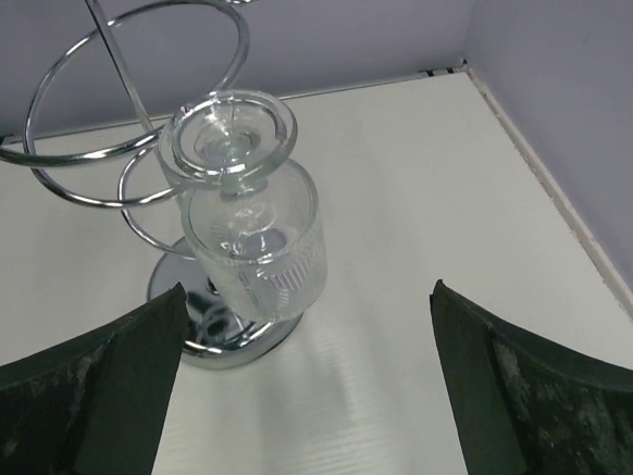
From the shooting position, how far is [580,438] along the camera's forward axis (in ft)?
0.204

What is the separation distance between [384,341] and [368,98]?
1.101 feet

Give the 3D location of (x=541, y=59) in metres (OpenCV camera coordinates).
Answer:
(0.242, -0.192, 0.452)

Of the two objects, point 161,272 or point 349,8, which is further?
point 349,8

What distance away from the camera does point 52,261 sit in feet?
1.426

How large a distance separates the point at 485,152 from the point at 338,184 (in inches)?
6.91

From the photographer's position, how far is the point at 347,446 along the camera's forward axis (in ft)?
1.033

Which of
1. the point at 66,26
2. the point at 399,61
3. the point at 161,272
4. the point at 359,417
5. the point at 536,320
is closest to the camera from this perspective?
the point at 359,417

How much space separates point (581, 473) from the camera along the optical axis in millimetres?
64

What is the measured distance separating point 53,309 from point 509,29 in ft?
1.898

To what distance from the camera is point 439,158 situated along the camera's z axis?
0.487m

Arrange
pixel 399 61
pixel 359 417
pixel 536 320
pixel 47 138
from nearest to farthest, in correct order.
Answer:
pixel 359 417 → pixel 536 320 → pixel 47 138 → pixel 399 61

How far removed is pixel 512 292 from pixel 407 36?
15.44 inches

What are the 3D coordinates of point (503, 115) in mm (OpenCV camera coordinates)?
(233, -152, 526)

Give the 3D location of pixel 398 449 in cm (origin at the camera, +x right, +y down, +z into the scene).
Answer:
(6.1, 15.7, 31.1)

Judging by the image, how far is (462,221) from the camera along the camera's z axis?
431 millimetres

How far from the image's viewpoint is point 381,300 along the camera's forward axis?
385mm

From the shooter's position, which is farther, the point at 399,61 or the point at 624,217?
the point at 399,61

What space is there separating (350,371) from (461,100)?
38.2 cm

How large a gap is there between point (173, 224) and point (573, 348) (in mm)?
395

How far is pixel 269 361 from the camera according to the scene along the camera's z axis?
35.8 centimetres

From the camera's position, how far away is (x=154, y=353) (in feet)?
0.398

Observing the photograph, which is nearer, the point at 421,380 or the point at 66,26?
the point at 421,380
